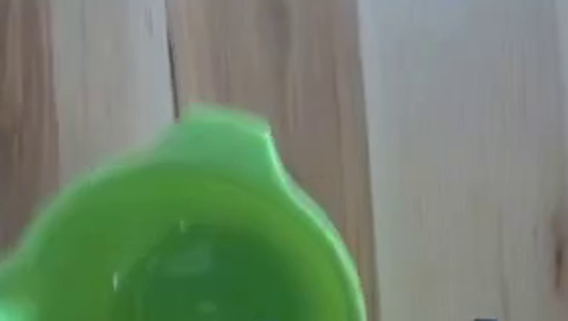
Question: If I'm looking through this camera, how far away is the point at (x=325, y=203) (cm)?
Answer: 14.3 cm.

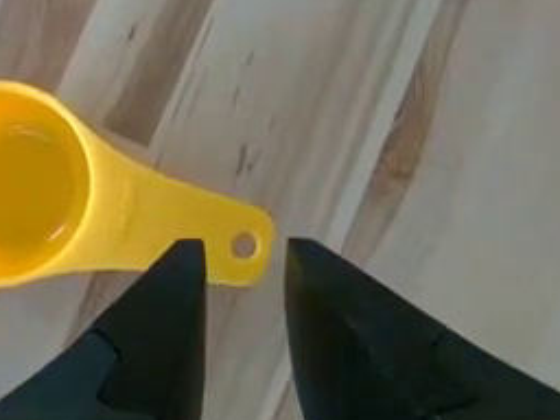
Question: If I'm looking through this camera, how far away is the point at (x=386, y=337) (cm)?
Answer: 7.6 cm.

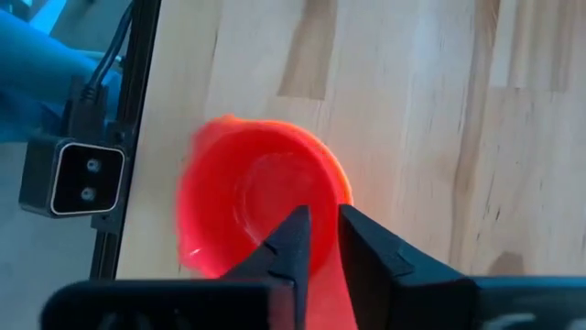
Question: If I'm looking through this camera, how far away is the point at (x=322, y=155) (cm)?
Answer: 14.0 cm.

